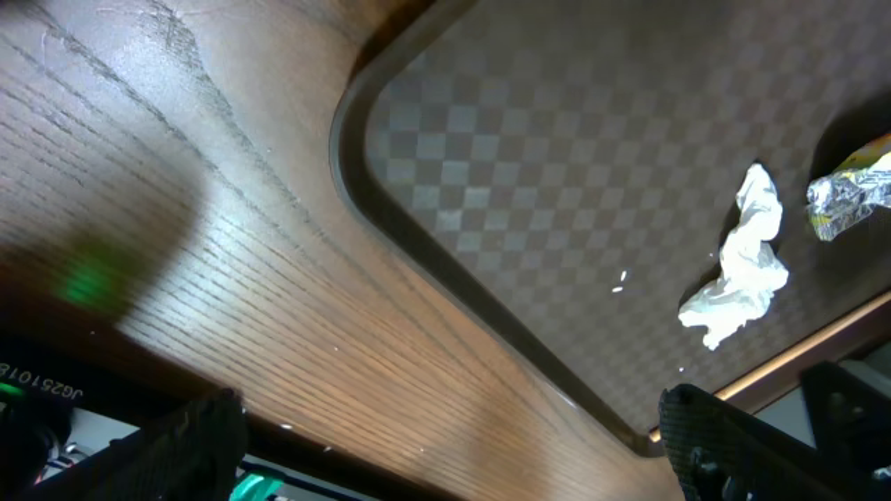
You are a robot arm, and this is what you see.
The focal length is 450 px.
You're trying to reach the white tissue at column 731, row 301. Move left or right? right
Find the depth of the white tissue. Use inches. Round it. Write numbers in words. eleven inches
